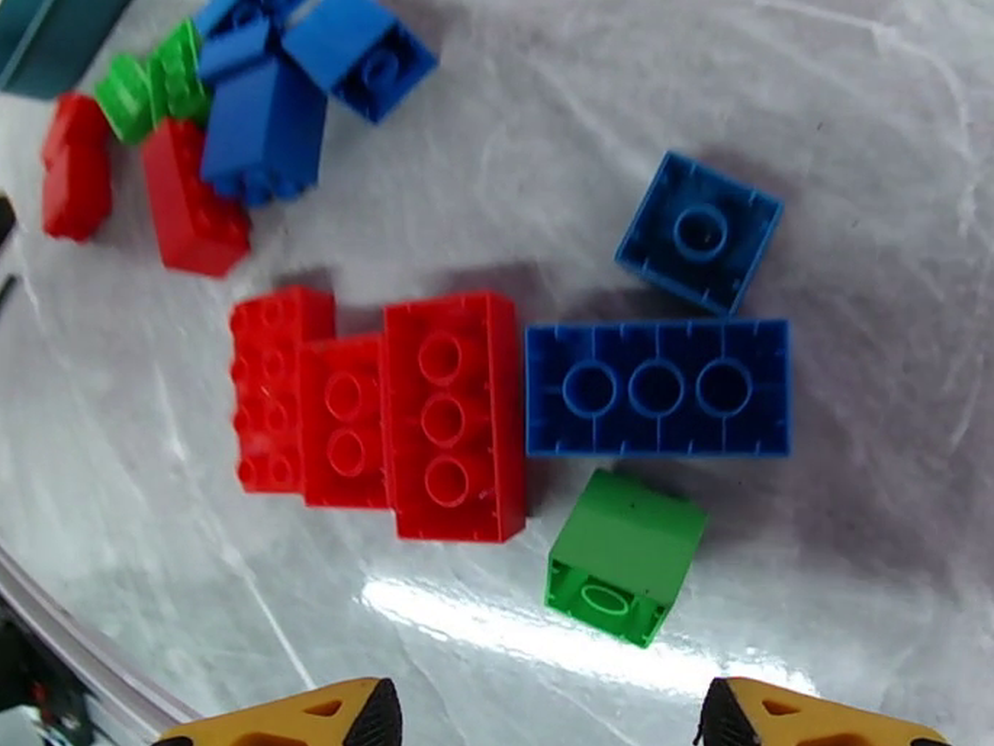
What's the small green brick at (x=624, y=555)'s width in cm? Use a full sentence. For the small green brick at (x=624, y=555), the width is 3.1 cm.
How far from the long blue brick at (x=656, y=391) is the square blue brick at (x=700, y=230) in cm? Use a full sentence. Measured point to point, the square blue brick at (x=700, y=230) and the long blue brick at (x=656, y=391) are 4.1 cm apart.
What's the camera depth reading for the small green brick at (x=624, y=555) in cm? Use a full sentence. Measured from the camera, the small green brick at (x=624, y=555) is 14.0 cm away.
